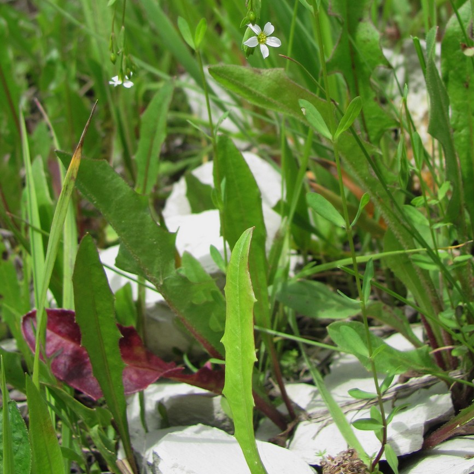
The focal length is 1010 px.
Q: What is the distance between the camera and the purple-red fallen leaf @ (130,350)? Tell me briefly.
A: About 20.7cm.
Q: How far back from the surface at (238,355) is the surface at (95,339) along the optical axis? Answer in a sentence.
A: It's 2.6cm farther away.
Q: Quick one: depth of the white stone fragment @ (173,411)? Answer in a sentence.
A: The white stone fragment @ (173,411) sits about 21.2cm away.
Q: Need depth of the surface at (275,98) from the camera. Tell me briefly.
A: 18.9cm or so.
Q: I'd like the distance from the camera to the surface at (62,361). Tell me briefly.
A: Somewhere near 20.3cm.
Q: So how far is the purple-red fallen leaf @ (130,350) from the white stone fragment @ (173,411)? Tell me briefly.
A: About 1.7cm.
